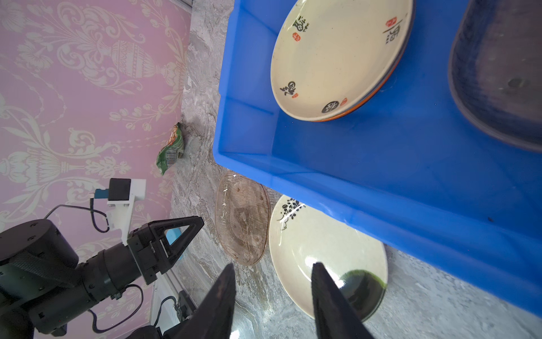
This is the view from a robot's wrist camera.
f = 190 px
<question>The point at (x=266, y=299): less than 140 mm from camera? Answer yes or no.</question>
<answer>No.</answer>
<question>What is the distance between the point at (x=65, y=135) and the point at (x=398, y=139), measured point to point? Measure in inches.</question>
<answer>It's about 26.2 in.</answer>
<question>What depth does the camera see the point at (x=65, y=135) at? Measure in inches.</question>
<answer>That's 17.6 in.</answer>
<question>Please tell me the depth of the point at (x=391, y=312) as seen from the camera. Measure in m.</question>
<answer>Its depth is about 0.190 m.</answer>
